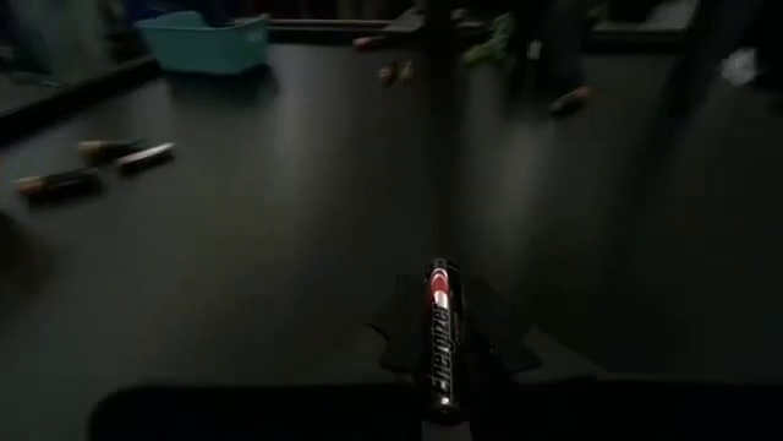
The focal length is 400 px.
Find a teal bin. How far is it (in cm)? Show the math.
Position in the image: (191, 47)
Edges: (145, 38), (266, 47)
Span in the image = sqrt((266 - 145)^2 + (47 - 38)^2) = 121 px
Real span ≈ 15.2 cm
Depth = focal length * real span / span in the image = 400 * 15.2 / 121 = 50.2 cm
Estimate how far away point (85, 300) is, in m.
0.207
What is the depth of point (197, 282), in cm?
21.5
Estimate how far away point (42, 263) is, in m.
0.232
